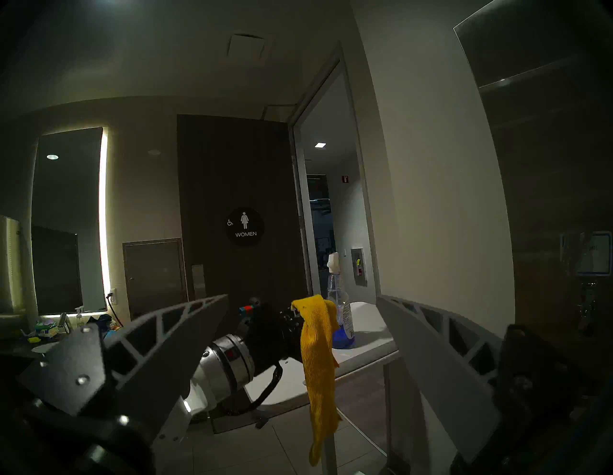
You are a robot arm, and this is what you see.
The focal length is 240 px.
Taking depth into account, the point at x=405, y=126 and the point at x=359, y=148 are 63 cm apart.
The depth of the point at x=359, y=273 is 393 cm.
The depth of the point at x=138, y=315 is 156 cm.
The depth at the point at x=405, y=126 is 55 cm.
Seen from the camera, of the point at x=334, y=160 and the point at x=348, y=73 the further one is the point at x=334, y=160.
Seen from the camera, the point at x=318, y=117 lies at a depth of 257 cm.
Straight-line distance, the point at x=334, y=160 to the point at x=318, y=117: 133 cm.
